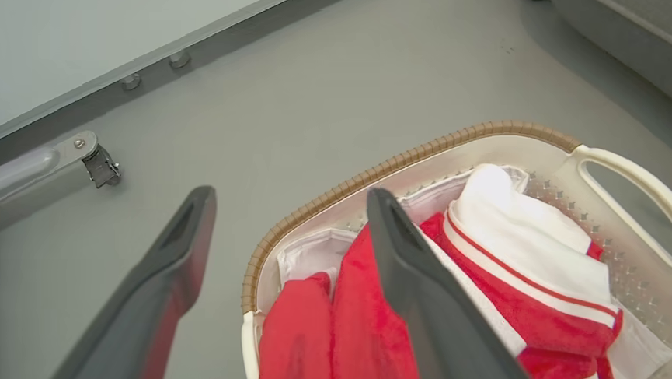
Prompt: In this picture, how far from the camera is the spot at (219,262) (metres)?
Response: Its depth is about 0.46 metres.

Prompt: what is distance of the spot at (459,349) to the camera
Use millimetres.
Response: The spot at (459,349) sits about 71 millimetres away.

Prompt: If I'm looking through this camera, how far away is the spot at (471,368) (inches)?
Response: About 3 inches.

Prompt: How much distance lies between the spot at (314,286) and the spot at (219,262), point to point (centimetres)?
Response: Around 21 centimetres.

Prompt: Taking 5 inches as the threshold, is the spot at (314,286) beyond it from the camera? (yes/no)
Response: Yes

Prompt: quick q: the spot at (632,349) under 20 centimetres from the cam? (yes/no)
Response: No

